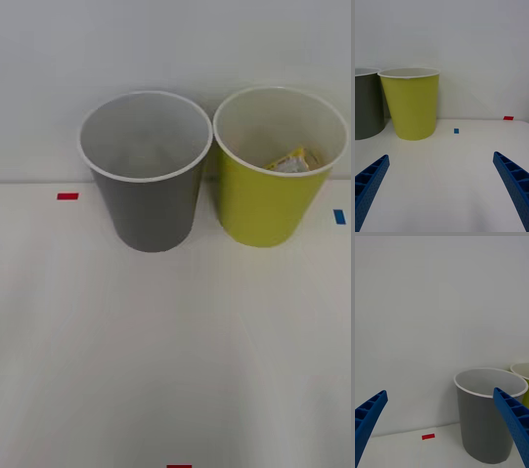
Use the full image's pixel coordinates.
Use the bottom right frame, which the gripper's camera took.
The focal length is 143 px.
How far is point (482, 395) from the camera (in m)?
0.34
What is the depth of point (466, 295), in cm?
46.5
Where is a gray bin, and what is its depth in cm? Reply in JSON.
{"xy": [485, 424], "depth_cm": 36.6}
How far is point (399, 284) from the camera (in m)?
0.42
